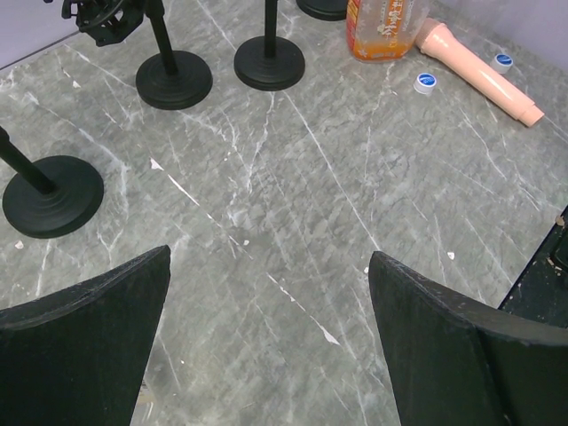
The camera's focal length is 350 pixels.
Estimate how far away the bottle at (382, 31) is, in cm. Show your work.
Real size ≈ 10.5 cm
Edges: (347, 31), (418, 31)
Size in the image = 418 − 347 = 71 px
Distance = focal length × real size / size in the image = 350 × 10.5 / 71 = 51.8 cm
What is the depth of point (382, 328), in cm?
12.6
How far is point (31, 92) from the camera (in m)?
0.495
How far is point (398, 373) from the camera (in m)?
0.109
